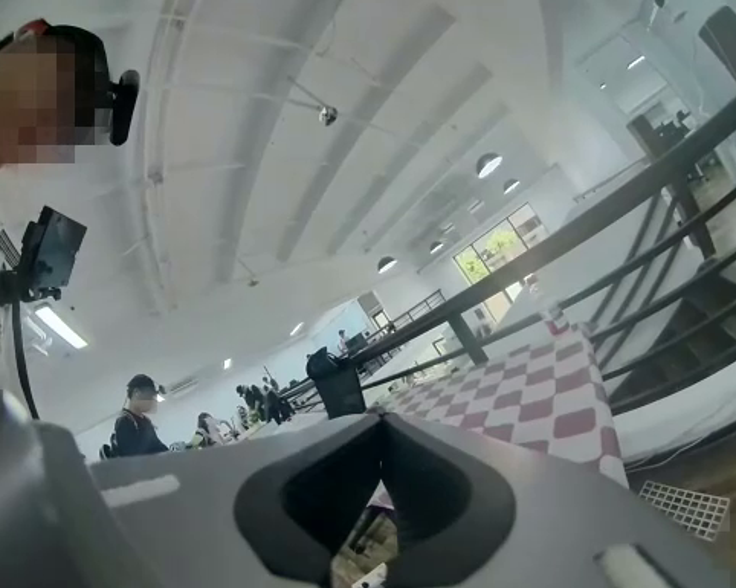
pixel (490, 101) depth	11.6 ft
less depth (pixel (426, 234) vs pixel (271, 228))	pixel (271, 228)
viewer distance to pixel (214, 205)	10.3 ft
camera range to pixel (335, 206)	15.4 ft
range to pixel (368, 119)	10.5 ft
